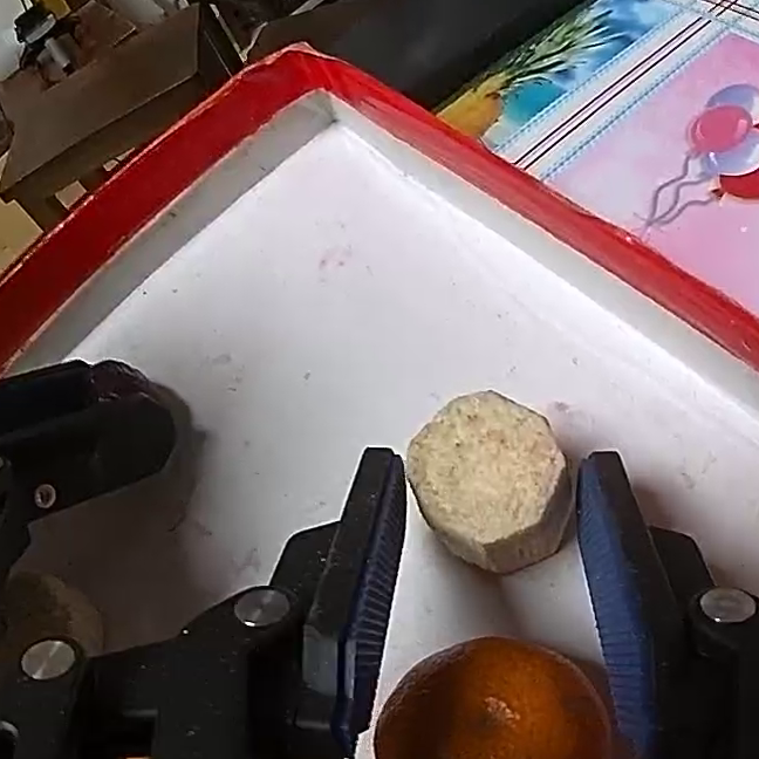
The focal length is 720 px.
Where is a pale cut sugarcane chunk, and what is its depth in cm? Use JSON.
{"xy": [487, 500], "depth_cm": 11.3}
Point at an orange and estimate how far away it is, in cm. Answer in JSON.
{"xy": [493, 752], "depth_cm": 8.7}
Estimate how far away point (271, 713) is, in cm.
6.7
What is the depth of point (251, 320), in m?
0.181
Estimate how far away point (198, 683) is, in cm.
6.4
